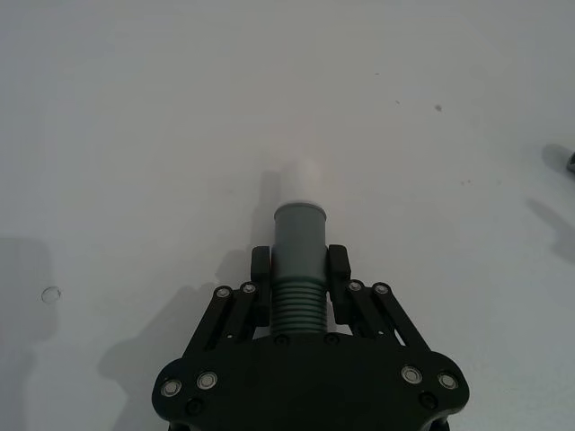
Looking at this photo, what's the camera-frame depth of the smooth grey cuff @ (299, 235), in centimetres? 16.5 cm
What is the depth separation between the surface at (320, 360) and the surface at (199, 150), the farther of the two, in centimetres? 9.7 cm
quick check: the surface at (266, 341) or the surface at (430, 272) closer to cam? the surface at (266, 341)
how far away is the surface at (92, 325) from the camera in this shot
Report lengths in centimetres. 15.0 cm
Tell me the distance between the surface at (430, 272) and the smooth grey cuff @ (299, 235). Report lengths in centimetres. 6.9 cm
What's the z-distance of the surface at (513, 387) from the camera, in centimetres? 15.2 cm
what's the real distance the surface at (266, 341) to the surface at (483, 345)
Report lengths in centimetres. 10.9 cm
